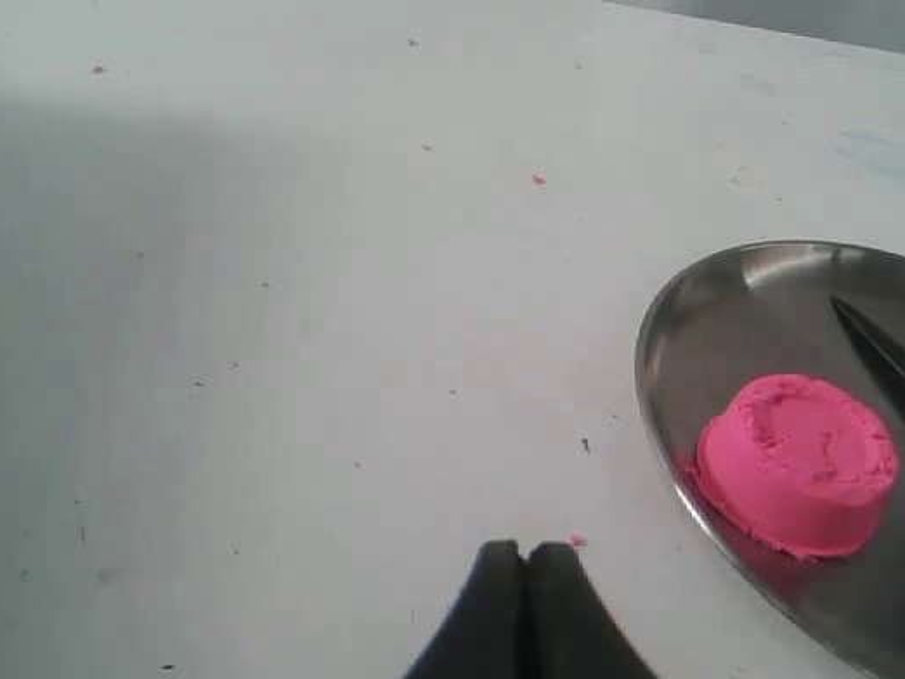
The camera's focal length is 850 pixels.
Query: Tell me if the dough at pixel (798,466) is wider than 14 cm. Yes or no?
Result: no
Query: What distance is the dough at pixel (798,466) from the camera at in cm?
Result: It's about 30.1 cm away.
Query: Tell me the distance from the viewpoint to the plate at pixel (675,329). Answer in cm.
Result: It's about 38.4 cm away.
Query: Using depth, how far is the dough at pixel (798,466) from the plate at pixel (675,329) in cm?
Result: Straight line: 10.2 cm.
